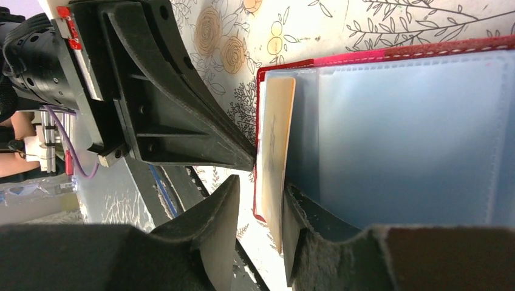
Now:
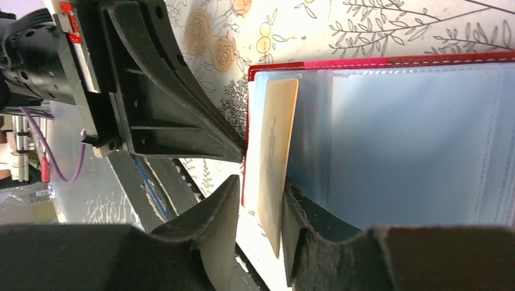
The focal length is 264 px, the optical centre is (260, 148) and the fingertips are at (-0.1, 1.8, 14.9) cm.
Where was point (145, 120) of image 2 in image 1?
[151, 126]
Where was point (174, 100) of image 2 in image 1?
[180, 107]
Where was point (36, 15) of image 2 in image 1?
[36, 20]
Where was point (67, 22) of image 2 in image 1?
[65, 27]
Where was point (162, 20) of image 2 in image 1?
[167, 21]
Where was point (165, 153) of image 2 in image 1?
[173, 160]
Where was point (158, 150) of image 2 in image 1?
[165, 157]
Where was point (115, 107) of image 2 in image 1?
[120, 114]
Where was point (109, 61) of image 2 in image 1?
[112, 67]
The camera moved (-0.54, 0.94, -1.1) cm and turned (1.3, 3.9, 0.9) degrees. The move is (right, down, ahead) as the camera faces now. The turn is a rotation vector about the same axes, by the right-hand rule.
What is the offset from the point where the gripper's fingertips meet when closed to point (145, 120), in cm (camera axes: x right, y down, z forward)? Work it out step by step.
In image 1: (151, 126)
Lens distortion: small
Without the rotation = (151, 126) rotated by (-1.3, -3.9, -0.9) degrees = (129, 133)
Parallax in x = 129 - 145 = -16 px
Pixels from centre = 129 - 260 = -131 px
Depth = (focal length * move right - pixels from centre * move ahead) / parallax = (264 * (-0.54) - (-131) * (-1.1)) / (-16) = (-142.56 - 144.1) / (-16) = -286.66 / (-16) = 17.9 cm
Right of the camera = (x - centre x) * depth / focal length = (145 - 260) * 17.9 / 264 = -7.8 cm
Down from the camera = (y - centre y) * depth / focal length = (120 - 148) * 17.9 / 264 = -1.9 cm
From the fingertips = (right, down, depth) - fingertips = (-7.8, -1.9, 17.9) - (-0.1, 1.8, 14.9) = (-7.7, -3.7, 3.0) cm
Is that point where the fingertips would close? no
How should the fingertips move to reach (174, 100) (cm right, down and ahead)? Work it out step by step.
In image 1: (180, 107)
Lens distortion: small
Without the rotation = (180, 107) rotated by (-1.3, -3.9, -0.9) degrees = (160, 114)
Parallax in x = 160 - 174 = -14 px
Pixels from centre = 160 - 260 = -100 px
Depth = (focal length * move right - pixels from centre * move ahead) / parallax = (264 * (-0.54) - (-100) * (-1.1)) / (-14) = (-142.56 - 110) / (-14) = -252.56 / (-14) = 18.0 cm
Right of the camera = (x - centre x) * depth / focal length = (174 - 260) * 18.0 / 264 = -5.9 cm
Down from the camera = (y - centre y) * depth / focal length = (100 - 148) * 18.0 / 264 = -3.3 cm
From the fingertips = (right, down, depth) - fingertips = (-5.9, -3.3, 18.0) - (-0.1, 1.8, 14.9) = (-5.8, -5.1, 3.1) cm
Is that point where the fingertips would close? no
